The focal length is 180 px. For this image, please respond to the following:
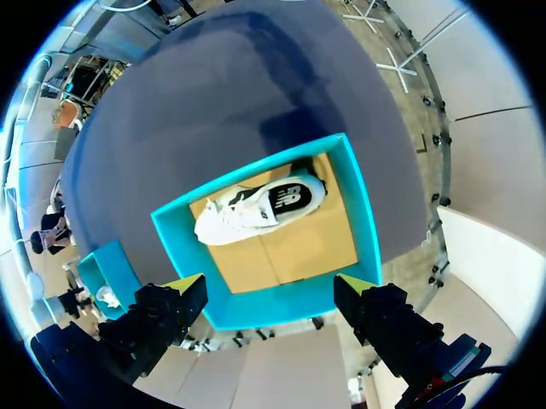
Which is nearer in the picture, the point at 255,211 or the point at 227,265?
the point at 255,211

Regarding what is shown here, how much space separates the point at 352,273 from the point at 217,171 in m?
0.401

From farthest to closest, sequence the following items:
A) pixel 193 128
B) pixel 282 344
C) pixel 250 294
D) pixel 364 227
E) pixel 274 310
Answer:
pixel 282 344
pixel 250 294
pixel 193 128
pixel 274 310
pixel 364 227

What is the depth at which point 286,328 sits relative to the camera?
4.575ft

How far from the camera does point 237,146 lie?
0.393 meters

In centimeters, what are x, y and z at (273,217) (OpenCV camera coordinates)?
(0.3, 1.4, 29.0)

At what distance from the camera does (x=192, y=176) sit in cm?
42.0

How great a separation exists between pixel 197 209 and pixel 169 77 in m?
0.417

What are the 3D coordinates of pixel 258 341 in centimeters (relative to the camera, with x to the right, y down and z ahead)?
(-12.6, 124.3, 135.8)

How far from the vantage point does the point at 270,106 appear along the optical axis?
1.200 ft

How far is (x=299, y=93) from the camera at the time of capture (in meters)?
0.352

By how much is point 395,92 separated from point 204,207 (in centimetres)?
153.5

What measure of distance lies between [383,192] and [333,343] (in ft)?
4.082

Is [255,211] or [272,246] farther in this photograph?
[272,246]

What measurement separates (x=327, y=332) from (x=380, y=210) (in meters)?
1.279

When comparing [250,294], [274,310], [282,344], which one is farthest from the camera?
[282,344]

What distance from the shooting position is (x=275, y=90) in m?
0.356

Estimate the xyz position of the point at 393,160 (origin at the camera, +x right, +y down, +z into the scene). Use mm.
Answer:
(296, -117, 354)

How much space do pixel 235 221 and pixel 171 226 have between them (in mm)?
145

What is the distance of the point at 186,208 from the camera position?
416mm

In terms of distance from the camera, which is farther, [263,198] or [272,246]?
[272,246]

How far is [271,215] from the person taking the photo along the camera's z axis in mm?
290

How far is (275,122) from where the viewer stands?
372mm
